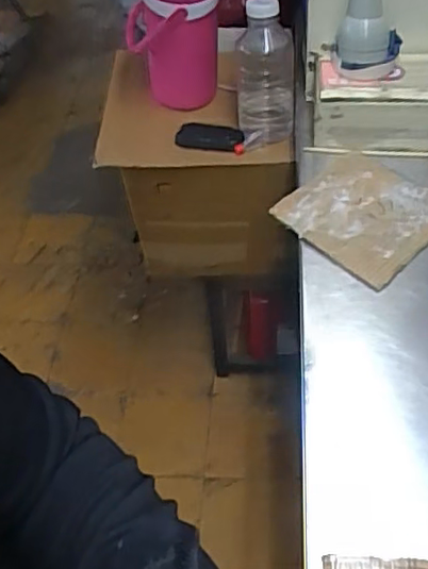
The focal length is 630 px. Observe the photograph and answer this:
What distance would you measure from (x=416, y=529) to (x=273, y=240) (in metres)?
0.660

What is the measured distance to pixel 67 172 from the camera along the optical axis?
2.094 metres

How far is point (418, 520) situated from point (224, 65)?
864mm

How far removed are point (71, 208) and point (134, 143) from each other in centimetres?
99.9

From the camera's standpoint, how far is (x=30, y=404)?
0.341 meters

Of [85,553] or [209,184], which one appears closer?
[85,553]

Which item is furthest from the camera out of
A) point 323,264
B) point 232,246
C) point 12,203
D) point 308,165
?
point 12,203

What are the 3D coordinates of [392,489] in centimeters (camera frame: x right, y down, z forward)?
(16.5, 19.0, 58.0)

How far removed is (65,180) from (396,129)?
143.1 centimetres

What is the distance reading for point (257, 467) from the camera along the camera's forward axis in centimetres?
146.2

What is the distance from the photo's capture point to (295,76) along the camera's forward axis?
38.94 inches

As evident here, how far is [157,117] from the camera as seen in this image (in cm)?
111.6

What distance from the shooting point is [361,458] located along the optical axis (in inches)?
23.83

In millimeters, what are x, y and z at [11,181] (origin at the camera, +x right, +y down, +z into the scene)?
(-667, -343, 2143)

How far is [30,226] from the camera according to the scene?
203.0cm

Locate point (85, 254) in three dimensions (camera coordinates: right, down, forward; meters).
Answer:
(-0.374, -0.089, 1.890)

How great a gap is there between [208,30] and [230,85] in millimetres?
149

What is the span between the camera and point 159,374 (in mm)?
1676

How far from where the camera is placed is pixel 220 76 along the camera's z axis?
1.156 metres

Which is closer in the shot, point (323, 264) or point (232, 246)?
point (323, 264)

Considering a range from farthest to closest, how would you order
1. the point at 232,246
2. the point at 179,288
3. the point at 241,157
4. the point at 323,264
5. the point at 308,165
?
the point at 179,288 → the point at 232,246 → the point at 241,157 → the point at 308,165 → the point at 323,264

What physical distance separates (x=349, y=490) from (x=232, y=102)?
0.753 metres

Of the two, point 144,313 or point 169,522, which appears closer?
point 169,522
